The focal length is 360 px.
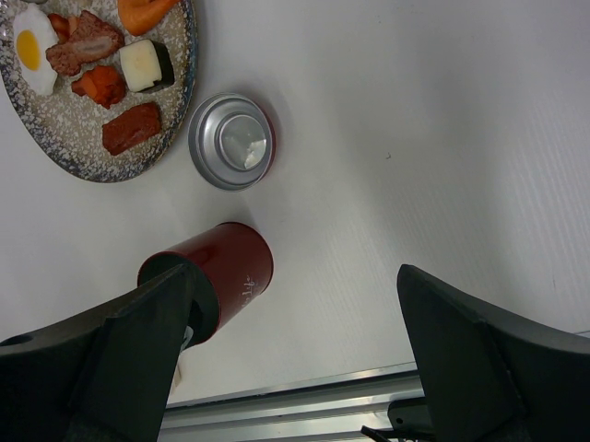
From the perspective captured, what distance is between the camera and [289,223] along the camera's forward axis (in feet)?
1.16

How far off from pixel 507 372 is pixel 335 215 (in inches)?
10.41

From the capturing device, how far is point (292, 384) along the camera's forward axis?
40.0 cm

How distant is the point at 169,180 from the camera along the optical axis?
392mm

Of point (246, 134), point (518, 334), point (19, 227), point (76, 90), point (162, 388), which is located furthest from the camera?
point (19, 227)

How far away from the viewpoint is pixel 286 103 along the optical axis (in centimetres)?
32.5

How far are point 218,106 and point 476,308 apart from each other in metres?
0.30

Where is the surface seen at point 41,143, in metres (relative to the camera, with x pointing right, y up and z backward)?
(-0.303, 0.097, -0.421)

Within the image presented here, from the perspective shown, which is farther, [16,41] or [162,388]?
[16,41]

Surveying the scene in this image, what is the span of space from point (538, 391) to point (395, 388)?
324 mm

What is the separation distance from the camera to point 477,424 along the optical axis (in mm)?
84

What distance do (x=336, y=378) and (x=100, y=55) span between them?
0.41 metres

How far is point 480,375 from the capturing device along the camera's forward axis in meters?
0.08

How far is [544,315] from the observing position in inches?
11.38

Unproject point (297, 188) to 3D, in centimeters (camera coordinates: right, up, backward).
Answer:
(-0.1, 3.5, -34.1)

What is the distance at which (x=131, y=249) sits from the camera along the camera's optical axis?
43.7cm

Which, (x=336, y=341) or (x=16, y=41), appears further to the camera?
(x=16, y=41)
